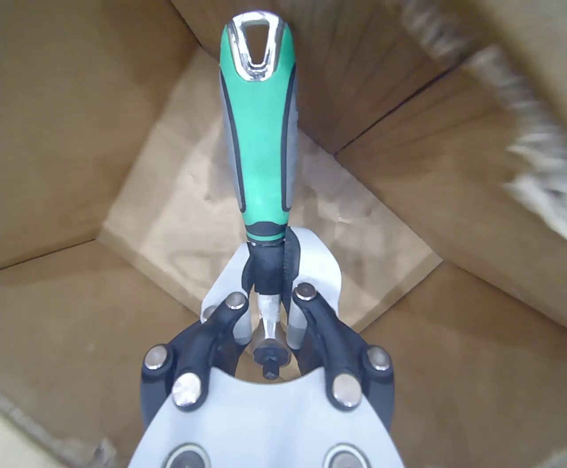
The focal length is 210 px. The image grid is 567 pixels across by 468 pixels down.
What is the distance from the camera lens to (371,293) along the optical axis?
8.79 inches

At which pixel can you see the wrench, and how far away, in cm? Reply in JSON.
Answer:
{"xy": [260, 146], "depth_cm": 8.6}

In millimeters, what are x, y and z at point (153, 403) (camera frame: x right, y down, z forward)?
(-35, 48, 63)

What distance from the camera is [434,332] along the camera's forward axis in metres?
0.168

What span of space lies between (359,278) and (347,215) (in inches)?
2.73

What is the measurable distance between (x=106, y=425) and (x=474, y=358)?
0.246 m

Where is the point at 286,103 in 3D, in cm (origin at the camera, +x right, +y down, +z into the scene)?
(0.5, -5.4, 8.2)

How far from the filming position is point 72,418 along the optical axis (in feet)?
0.412

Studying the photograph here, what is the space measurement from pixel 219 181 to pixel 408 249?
19.3cm

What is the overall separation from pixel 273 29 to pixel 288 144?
4.0 cm

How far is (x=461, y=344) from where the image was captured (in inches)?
5.78

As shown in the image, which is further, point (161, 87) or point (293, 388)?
point (161, 87)

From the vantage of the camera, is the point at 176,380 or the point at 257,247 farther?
the point at 257,247

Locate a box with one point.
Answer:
[67, 132]

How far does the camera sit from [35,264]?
172mm

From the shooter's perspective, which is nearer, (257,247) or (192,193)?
(257,247)

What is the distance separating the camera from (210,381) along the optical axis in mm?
62

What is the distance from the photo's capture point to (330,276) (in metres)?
0.094

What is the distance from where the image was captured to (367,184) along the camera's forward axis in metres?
0.178
